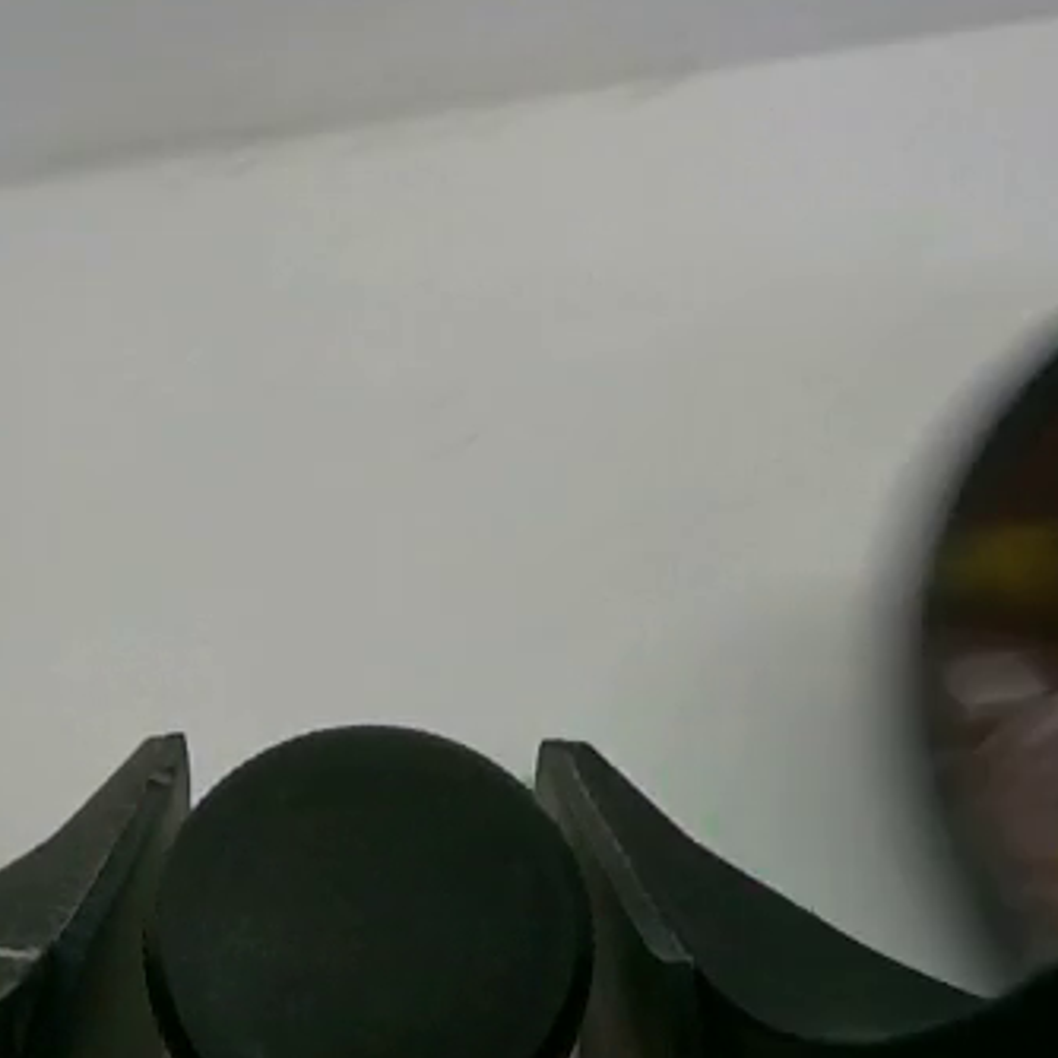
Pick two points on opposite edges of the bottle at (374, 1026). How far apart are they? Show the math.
Actual size ≈ 3.2 cm
Opposite edges: (159, 1026), (578, 1026)
Apparent size = 578 - 159 = 419 px
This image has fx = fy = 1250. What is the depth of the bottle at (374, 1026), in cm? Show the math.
Depth = focal length * actual size / apparent size = 1250 * 3.2 / 419 = 9.5 cm
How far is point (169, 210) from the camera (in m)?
0.726
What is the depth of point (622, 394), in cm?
57.2
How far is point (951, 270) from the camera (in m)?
0.536
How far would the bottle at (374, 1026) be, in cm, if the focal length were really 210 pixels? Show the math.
Depth = focal length * actual size / apparent size = 210 * 3.2 / 419 = 1.6 cm
